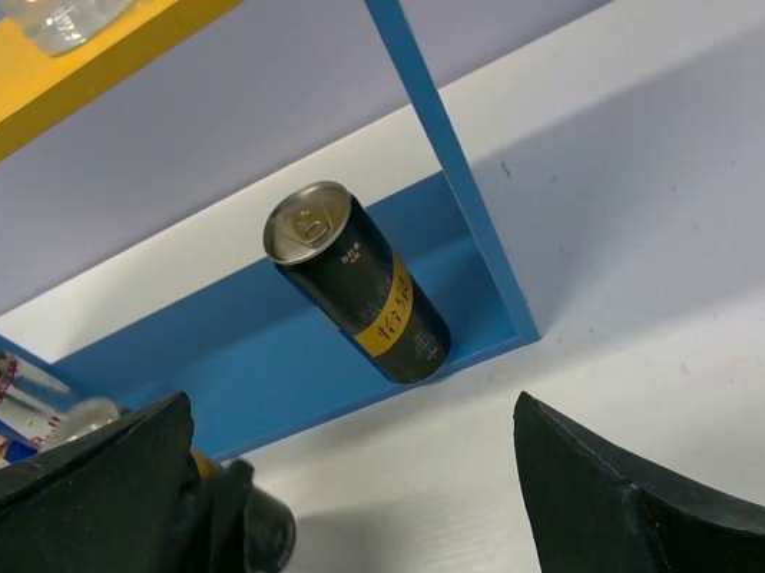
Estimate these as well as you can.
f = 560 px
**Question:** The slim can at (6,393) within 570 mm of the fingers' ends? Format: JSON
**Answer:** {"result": true}

